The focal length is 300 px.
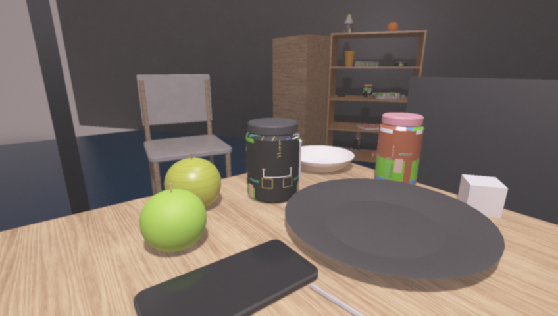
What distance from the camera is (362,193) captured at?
46.8cm

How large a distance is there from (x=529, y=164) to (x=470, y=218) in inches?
18.42

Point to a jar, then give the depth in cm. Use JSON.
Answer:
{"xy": [272, 159], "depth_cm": 42.8}

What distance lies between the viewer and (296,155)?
0.447m

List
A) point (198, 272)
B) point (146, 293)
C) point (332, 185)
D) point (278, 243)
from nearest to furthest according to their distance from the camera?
point (146, 293), point (198, 272), point (278, 243), point (332, 185)

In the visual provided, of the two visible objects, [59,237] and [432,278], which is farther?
[59,237]

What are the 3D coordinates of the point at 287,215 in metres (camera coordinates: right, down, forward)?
(0.011, 0.072, 0.374)

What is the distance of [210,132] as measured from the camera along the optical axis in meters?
1.987

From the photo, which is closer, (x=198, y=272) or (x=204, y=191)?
(x=198, y=272)

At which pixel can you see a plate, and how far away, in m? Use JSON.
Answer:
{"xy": [395, 228], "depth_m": 0.375}

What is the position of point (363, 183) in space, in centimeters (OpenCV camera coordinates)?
(13.8, 4.1, 48.9)

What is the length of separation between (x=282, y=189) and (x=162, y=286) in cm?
21.7

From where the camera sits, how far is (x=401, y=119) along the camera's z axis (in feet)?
1.558

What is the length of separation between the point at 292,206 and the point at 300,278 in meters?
0.132

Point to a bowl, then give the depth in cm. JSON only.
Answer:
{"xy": [324, 157], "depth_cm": 65.7}

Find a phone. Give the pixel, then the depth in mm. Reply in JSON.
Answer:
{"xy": [230, 284], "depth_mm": 272}

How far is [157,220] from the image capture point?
0.303 m

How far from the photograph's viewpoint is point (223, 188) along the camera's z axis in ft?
1.673

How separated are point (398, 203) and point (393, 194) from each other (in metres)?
0.022

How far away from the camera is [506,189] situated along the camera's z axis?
1.310 ft

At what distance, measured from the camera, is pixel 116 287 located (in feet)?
0.918
